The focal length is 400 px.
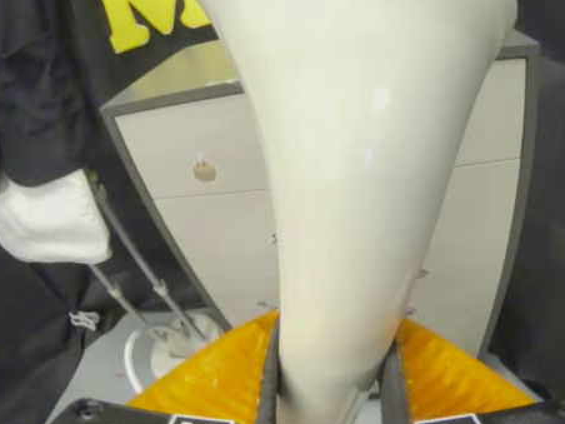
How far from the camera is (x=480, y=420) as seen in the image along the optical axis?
6.7 cm

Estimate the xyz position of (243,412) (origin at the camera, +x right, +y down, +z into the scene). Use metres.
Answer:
(-0.012, 0.058, 0.089)

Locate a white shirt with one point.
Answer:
(45, 222)

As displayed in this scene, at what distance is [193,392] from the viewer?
0.10 meters

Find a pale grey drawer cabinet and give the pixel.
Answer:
(194, 168)

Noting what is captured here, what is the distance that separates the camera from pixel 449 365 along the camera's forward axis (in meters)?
0.10

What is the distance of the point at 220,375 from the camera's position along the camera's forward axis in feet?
0.35

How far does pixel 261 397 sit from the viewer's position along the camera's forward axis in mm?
95

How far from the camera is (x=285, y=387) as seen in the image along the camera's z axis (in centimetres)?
10.9

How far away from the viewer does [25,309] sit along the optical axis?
81.1 cm

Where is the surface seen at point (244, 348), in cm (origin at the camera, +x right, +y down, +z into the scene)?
(-1.3, 5.1, 12.4)

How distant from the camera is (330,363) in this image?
10.2 centimetres
